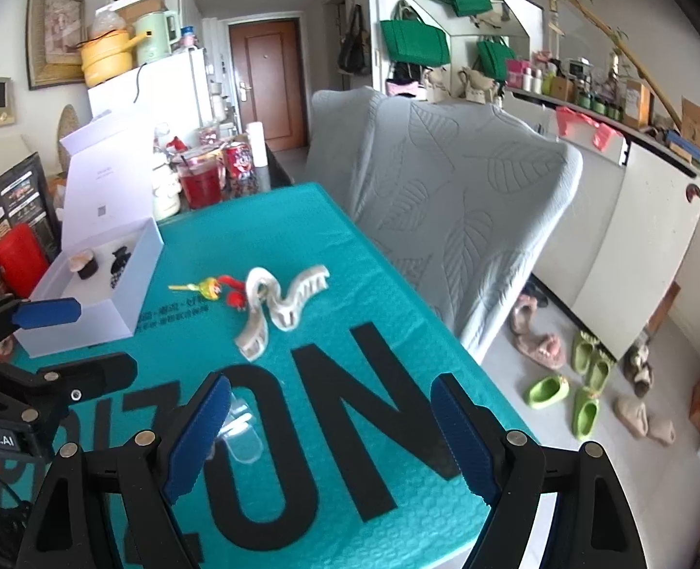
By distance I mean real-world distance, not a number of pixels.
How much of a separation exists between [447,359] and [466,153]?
35.5 cm

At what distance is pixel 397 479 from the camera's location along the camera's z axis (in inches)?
6.72

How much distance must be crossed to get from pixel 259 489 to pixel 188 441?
0.473 feet

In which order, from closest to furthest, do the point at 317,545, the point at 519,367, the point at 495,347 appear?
the point at 317,545
the point at 519,367
the point at 495,347

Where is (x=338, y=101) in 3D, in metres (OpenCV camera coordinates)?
(-0.031, -0.635, 0.895)

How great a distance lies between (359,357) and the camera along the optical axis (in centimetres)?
26.6

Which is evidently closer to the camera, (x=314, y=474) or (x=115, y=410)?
(x=314, y=474)

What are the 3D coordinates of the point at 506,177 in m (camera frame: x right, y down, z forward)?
(0.225, -0.153, 0.366)

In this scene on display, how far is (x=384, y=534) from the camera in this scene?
0.458 ft

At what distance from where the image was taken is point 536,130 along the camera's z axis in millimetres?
1121

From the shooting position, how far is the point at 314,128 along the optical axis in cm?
99.6

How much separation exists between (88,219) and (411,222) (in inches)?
23.65

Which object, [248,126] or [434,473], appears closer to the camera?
[434,473]

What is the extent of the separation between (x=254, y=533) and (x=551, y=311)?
5.355ft

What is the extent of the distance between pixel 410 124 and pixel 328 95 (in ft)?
1.92

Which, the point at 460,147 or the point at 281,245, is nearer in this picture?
the point at 281,245

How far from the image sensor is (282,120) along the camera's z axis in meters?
3.55

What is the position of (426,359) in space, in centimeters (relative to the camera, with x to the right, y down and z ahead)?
(6.8, 6.6, 25.3)

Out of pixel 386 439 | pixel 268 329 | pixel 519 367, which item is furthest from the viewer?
pixel 519 367

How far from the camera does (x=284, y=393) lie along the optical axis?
240mm

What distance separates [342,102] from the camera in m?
0.89

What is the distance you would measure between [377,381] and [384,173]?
0.45 metres

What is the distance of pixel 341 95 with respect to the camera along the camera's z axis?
0.89m
